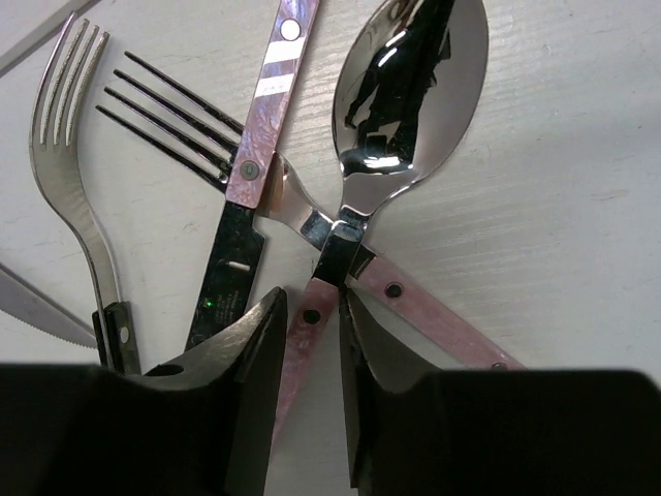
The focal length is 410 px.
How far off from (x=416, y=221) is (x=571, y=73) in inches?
2.64

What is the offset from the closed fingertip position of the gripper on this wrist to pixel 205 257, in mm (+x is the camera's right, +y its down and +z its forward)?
(-41, -15, 3)

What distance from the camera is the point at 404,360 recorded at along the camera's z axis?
8.4 centimetres

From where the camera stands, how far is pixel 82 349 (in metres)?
0.166

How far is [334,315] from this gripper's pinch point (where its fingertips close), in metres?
0.010

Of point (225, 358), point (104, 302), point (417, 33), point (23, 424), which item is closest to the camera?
point (23, 424)

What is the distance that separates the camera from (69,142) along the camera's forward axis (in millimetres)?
150

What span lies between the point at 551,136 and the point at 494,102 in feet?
0.071

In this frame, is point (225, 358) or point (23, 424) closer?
point (23, 424)

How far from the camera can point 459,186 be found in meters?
0.137

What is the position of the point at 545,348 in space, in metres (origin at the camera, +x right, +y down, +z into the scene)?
(0.077, 0.034, 0.144)

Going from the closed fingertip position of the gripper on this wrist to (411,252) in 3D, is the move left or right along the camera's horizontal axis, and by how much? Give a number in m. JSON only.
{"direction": "right", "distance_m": 0.035}

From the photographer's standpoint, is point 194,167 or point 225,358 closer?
point 225,358

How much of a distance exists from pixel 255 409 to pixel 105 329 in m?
0.091

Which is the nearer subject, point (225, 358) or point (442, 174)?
point (225, 358)

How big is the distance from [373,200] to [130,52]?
101mm

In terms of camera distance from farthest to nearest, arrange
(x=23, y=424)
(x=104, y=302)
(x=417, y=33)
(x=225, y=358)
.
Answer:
(x=104, y=302)
(x=417, y=33)
(x=225, y=358)
(x=23, y=424)

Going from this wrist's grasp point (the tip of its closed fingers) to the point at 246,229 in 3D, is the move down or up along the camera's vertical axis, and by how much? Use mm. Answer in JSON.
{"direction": "up", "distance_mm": 25}

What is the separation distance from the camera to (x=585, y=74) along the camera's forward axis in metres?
0.127

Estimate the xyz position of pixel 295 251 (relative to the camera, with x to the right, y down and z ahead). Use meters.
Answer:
(-0.013, -0.001, 0.148)

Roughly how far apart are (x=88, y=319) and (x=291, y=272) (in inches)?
3.45

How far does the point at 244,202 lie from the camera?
14.2 cm

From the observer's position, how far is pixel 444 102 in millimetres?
122

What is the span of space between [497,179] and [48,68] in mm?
165

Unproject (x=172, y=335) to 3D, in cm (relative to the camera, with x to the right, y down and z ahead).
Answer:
(-6.3, 3.2, 16.0)

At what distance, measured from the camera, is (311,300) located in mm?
141

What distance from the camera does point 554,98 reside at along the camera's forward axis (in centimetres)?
12.9
